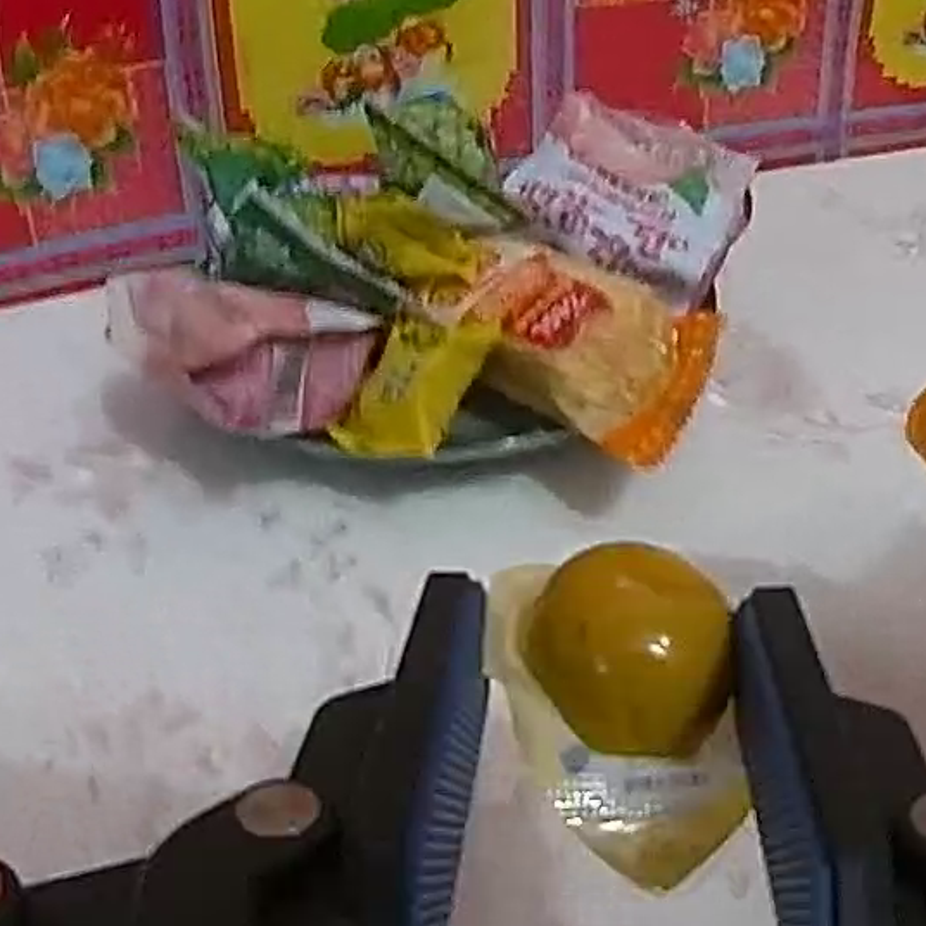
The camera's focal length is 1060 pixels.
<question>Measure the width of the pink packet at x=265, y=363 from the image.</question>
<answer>About 1.4in across.</answer>
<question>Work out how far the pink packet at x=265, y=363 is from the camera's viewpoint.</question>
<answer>It's roughly 9.8in from the lens.</answer>
